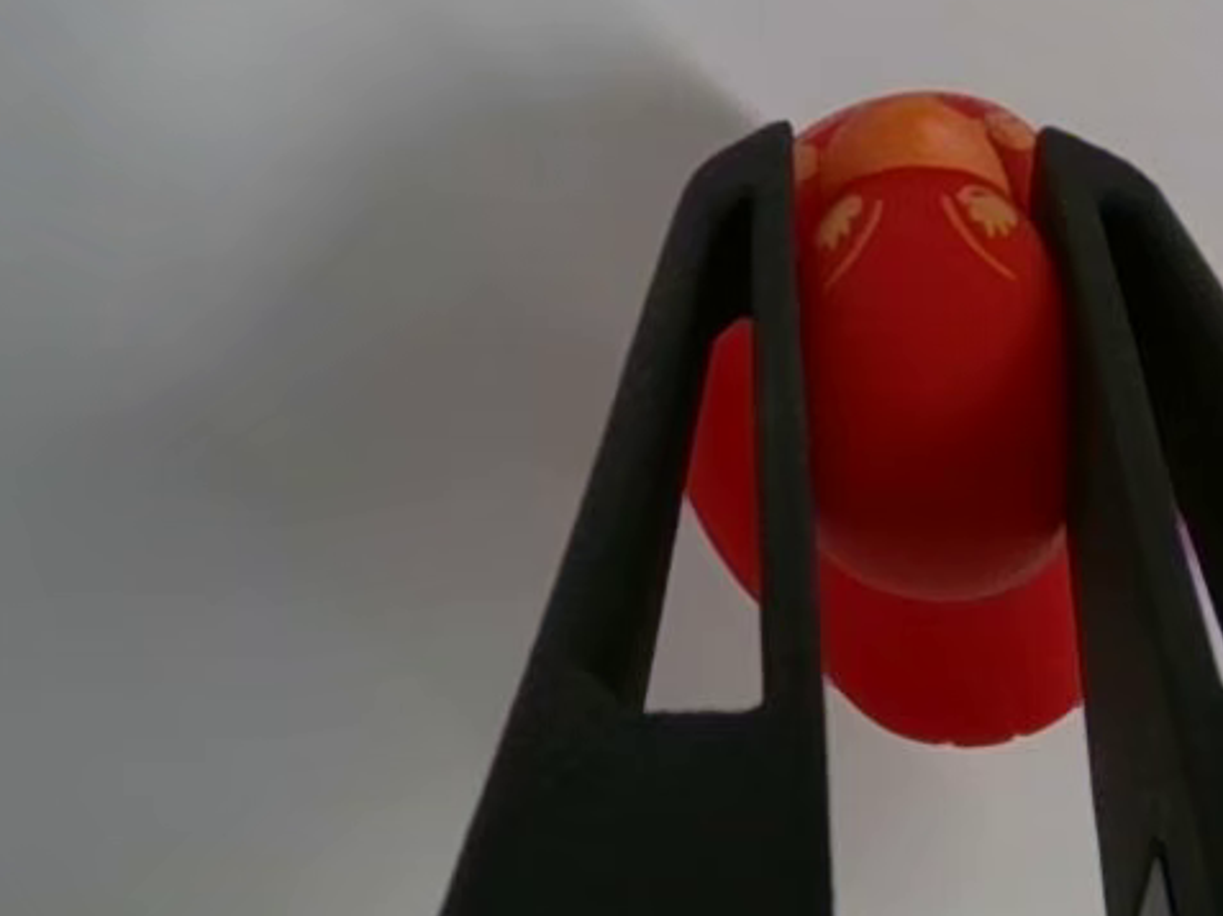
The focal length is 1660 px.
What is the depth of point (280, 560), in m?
0.174
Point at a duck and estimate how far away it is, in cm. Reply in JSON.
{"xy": [929, 396], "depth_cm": 11.4}
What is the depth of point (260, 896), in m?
0.163
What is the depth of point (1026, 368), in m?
0.115
